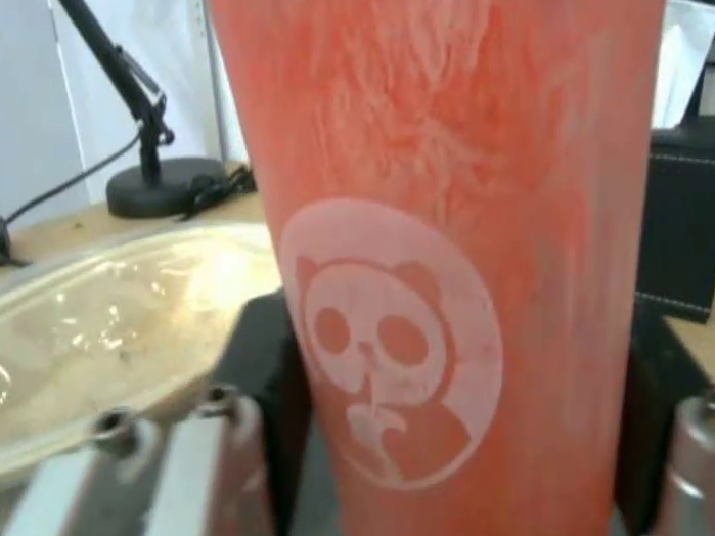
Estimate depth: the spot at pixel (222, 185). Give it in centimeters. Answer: Approximately 63.0 cm
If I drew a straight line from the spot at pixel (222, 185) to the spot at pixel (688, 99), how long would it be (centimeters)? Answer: Approximately 49.8 cm
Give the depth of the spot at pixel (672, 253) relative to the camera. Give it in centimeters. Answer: Approximately 33.4 cm
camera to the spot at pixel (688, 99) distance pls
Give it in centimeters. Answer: Approximately 36.3 cm
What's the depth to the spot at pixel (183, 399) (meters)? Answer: Approximately 0.179 m
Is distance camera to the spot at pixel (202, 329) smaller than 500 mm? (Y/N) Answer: Y
